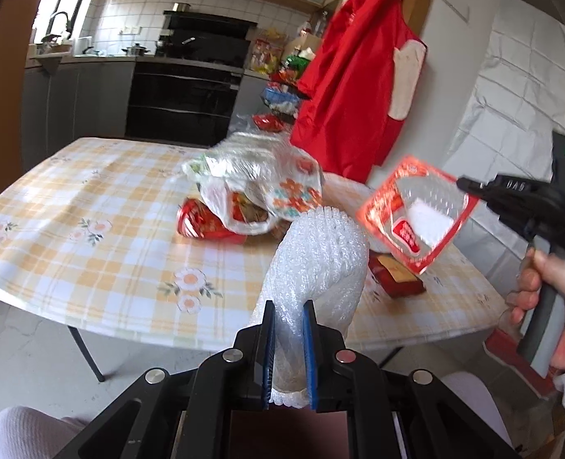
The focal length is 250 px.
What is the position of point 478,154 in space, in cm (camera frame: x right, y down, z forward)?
(74.0, -29.8, 72.2)

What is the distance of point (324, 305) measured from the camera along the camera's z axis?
0.419 feet

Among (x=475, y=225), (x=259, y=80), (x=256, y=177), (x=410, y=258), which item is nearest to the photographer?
(x=410, y=258)

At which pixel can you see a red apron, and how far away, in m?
(355, 87), 0.645 m

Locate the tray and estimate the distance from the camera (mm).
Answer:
(417, 219), 288 mm

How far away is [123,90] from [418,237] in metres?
2.221

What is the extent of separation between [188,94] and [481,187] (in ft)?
6.780

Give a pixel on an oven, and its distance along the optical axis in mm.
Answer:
(186, 92), 1705 mm

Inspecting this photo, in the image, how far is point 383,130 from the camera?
0.702 meters

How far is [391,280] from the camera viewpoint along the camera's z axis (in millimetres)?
364

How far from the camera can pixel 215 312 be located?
0.858 feet

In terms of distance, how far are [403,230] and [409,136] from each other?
64.3 cm

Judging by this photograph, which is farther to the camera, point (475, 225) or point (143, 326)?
point (475, 225)

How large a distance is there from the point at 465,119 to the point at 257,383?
1.087 meters

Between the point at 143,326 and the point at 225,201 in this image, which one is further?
the point at 225,201

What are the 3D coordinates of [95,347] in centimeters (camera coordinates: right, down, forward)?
(-56.6, 34.4, 54.8)

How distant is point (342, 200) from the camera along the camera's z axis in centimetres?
66.5

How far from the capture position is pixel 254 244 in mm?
386

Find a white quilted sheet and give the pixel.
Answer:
(524,92)

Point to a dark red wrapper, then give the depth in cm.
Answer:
[398,277], 37.0 cm

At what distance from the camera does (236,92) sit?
5.882 feet

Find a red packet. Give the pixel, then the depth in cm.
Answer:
(202, 225), 31.8 cm

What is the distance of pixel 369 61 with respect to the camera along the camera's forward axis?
0.601m
